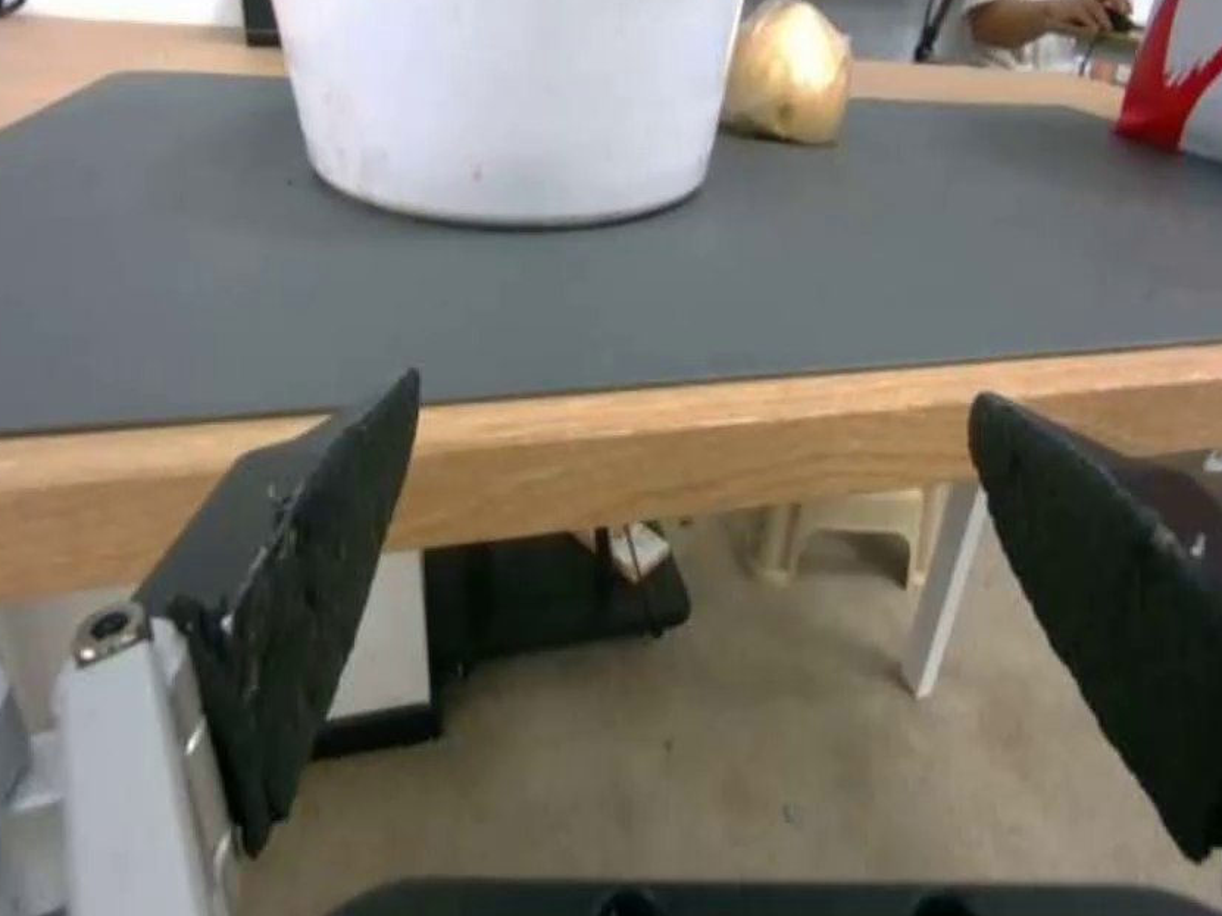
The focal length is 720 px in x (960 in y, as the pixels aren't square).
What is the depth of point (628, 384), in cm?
21.1
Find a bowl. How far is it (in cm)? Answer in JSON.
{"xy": [505, 49], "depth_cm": 25.6}
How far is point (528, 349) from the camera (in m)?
0.221
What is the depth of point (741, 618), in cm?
134.4
